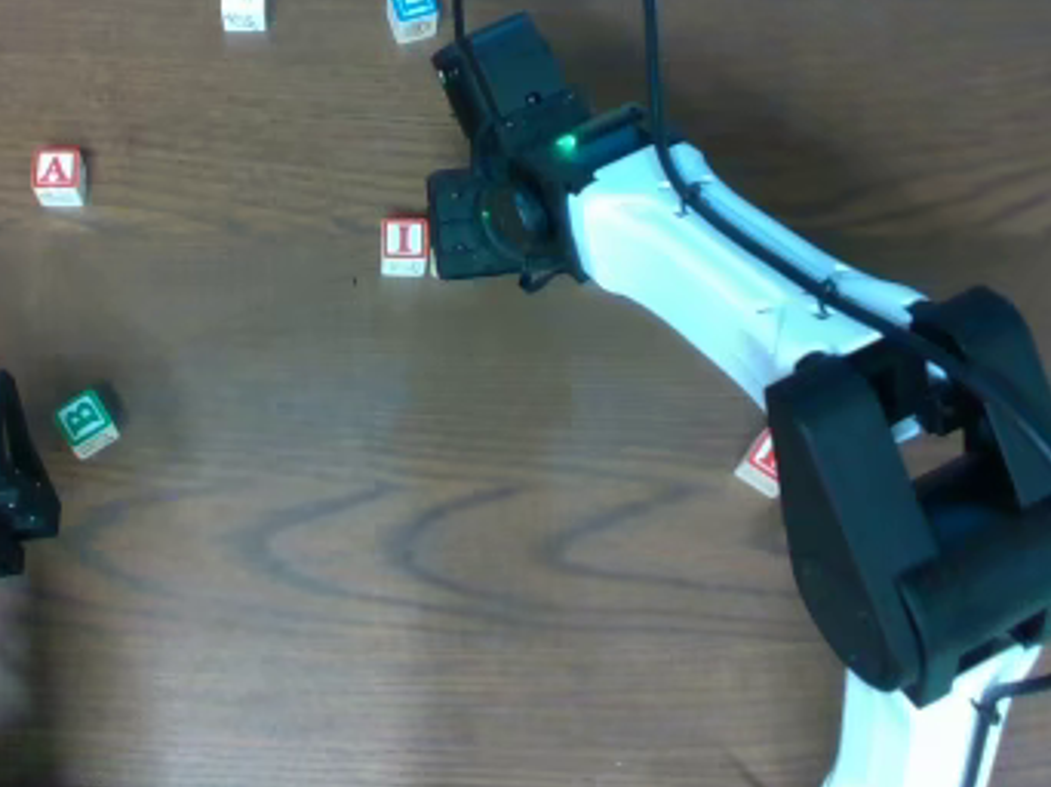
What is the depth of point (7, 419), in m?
0.735
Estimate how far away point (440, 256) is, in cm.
83.5
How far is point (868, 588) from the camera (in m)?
0.486
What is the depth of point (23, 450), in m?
0.732
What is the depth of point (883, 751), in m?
0.594
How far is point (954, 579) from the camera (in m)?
0.493
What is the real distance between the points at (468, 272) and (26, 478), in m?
0.283
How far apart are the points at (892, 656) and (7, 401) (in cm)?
45.3
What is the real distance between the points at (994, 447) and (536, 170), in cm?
23.9
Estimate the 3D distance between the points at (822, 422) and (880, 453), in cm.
2.4
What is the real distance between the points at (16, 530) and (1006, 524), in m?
0.470
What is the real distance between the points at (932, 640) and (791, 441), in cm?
8.6
